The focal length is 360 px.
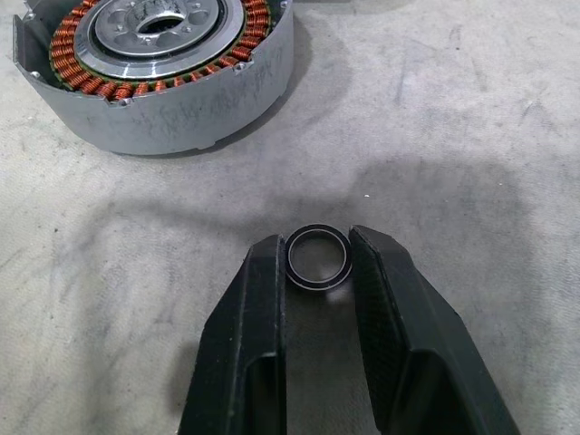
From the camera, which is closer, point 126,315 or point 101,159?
point 126,315

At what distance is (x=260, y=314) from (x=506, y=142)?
4.18 inches

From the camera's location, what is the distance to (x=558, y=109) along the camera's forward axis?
0.127 metres

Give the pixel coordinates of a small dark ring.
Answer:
(317, 257)

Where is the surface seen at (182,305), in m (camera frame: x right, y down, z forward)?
(-0.029, 0.025, 0.099)

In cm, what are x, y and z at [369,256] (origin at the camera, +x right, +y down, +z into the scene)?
(1.9, 0.9, 8.0)

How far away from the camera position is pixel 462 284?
98 mm

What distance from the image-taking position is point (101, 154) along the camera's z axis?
0.419 ft

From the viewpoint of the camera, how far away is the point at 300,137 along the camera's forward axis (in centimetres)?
12.5

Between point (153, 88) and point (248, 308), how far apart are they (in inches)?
3.23

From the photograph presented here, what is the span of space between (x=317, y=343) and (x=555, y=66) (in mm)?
141

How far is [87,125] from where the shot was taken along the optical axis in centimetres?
11.3

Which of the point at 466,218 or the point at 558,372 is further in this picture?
the point at 466,218

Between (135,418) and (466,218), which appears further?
(466,218)

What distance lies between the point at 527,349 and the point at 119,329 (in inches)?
4.21

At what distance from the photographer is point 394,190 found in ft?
0.372

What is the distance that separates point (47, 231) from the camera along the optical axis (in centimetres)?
11.3

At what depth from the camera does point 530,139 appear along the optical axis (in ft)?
0.397
